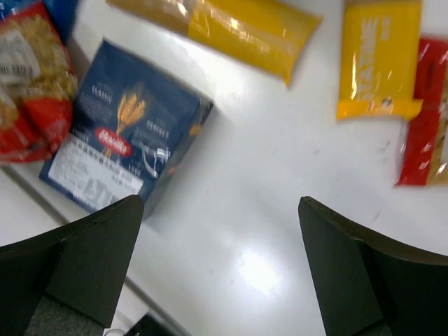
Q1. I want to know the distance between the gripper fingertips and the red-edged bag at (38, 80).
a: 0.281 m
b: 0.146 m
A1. a: 0.281 m

